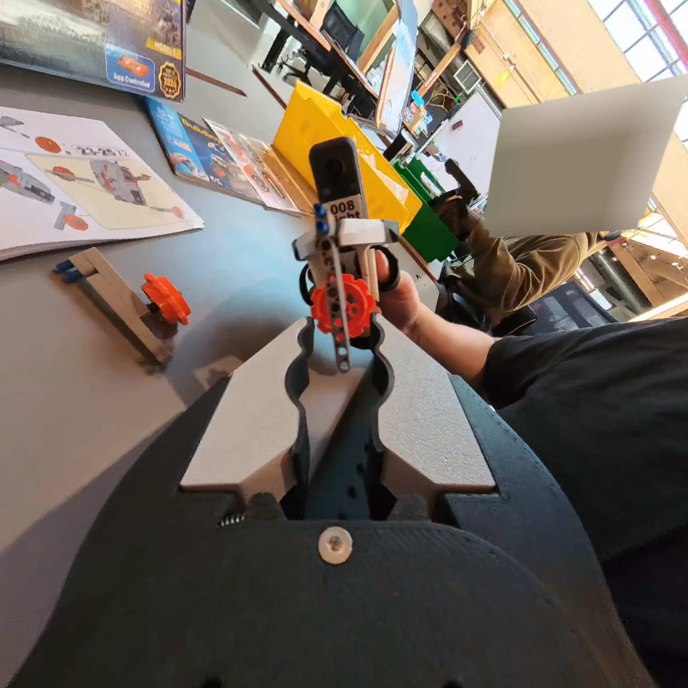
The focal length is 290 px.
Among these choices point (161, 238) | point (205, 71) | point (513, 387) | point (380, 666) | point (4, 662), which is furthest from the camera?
point (205, 71)

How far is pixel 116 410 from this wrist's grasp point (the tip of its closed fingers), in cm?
13.7

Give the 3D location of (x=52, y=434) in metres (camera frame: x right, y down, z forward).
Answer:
(-0.141, 0.044, 0.140)

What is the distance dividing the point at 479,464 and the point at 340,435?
192 millimetres

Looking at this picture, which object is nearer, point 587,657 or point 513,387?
point 587,657

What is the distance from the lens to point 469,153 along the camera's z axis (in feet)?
10.766

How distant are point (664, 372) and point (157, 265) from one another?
0.418 metres

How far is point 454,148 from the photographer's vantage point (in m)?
3.308

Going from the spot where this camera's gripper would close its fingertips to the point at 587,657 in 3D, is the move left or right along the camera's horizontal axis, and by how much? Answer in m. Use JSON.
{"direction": "right", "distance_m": 0.033}

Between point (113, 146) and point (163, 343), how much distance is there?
209mm

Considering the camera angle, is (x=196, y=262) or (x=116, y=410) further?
(x=196, y=262)

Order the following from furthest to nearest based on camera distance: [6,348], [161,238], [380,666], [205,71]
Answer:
[205,71]
[161,238]
[6,348]
[380,666]

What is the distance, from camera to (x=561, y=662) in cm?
3.8

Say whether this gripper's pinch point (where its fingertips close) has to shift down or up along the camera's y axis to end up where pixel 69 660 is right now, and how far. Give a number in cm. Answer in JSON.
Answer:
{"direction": "down", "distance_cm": 5.7}

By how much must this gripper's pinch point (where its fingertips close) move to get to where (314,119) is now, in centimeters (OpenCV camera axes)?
(-4.8, -36.0, 33.0)

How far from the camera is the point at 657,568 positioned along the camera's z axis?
0.166 metres

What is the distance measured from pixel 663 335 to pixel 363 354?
0.284 m

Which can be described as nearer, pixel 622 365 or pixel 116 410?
pixel 116 410

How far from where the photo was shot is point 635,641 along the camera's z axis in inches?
6.12

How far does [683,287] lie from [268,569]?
7506 millimetres

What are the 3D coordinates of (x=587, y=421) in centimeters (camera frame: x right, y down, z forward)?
(20.4, 6.5, 24.2)

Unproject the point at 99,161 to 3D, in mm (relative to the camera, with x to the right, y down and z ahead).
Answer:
(-206, -154, 243)

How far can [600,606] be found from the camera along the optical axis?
46mm

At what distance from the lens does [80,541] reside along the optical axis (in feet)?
0.420

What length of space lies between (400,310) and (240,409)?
21.6 cm

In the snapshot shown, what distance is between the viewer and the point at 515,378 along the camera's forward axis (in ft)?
1.150

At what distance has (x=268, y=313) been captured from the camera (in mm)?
287
